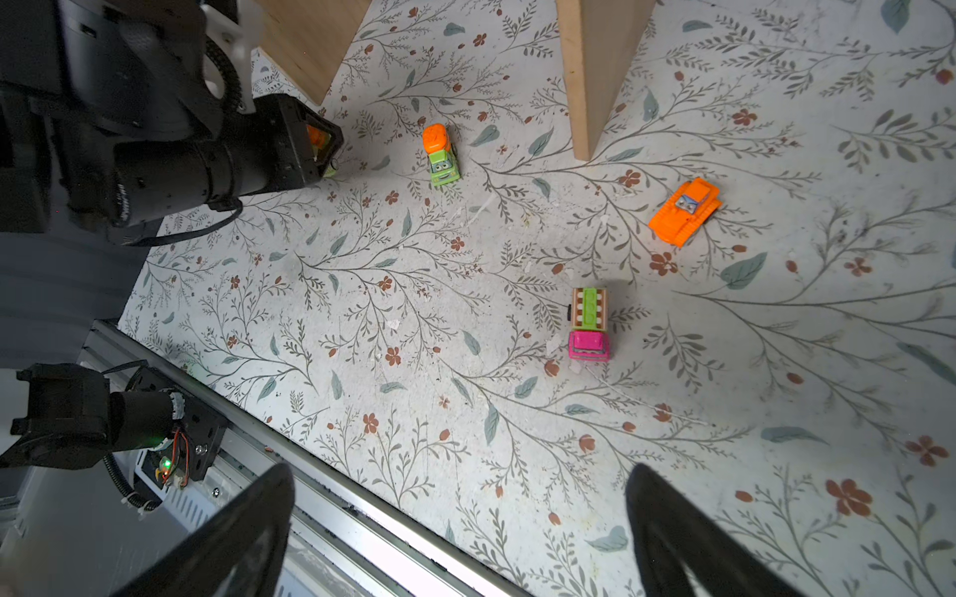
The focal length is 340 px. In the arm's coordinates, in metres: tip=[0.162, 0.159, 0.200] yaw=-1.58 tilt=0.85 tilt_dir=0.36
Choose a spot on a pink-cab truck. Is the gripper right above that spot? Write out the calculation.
Pink-cab truck: at (589, 325)
Going straight down, the gripper lands at: (551, 431)
Error right in the picture ≈ 0.037 m
Error up in the picture ≈ 0.070 m
Picture right, in the arm's axes = (cos(yaw), sin(yaw)) = (cos(-1.58), sin(-1.58)) = (-0.009, -1.000)
Picture up, in the arm's axes = (-sin(yaw), cos(yaw)) = (1.000, -0.009)
Move = error right · picture right + error up · picture up = 0.037 · (-0.009, -1.000) + 0.070 · (1.000, -0.009) = (0.070, -0.038) m
Target = tip + move = (0.162, 0.159) + (0.070, -0.038) = (0.232, 0.121) m
Distance to move = √(0.070² + (-0.038)²) = 0.080 m
Lined up (within 0.02 m)? 0.080 ≥ 0.02, so no
